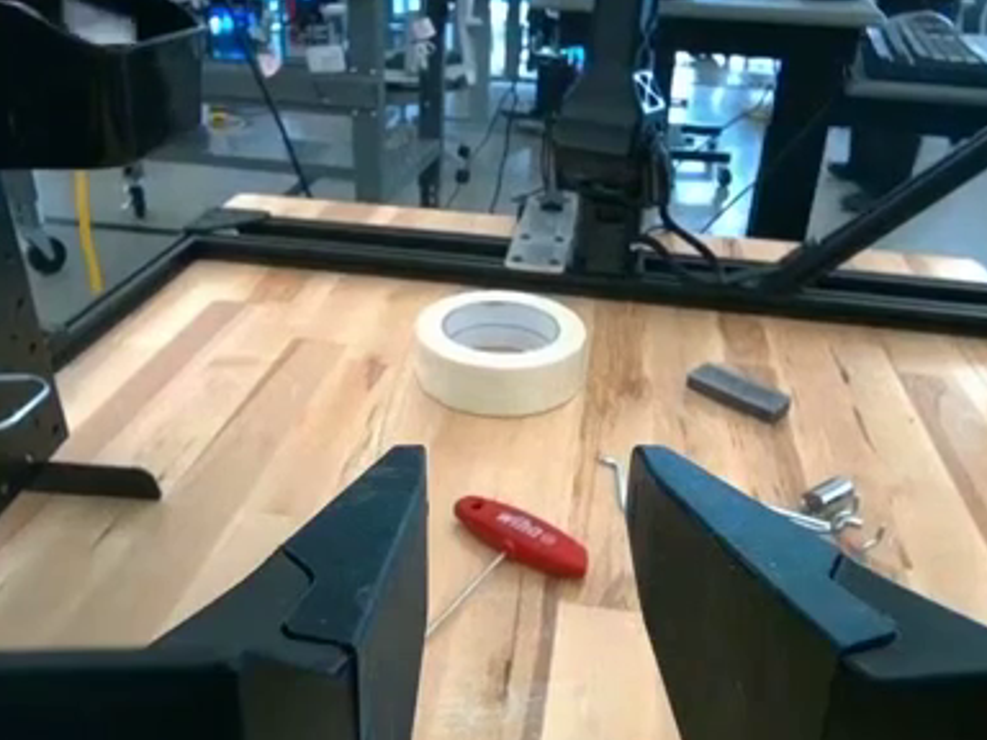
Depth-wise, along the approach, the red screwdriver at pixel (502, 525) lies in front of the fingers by 27.4 centimetres.
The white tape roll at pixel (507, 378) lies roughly 42.3 centimetres from the fingertips.
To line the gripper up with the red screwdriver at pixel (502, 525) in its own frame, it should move 0.7 centimetres to the right and 17.4 centimetres down.
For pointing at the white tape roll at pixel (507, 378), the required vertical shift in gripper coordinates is down.
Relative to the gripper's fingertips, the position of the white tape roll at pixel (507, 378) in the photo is higher.
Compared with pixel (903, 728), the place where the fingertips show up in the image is higher.
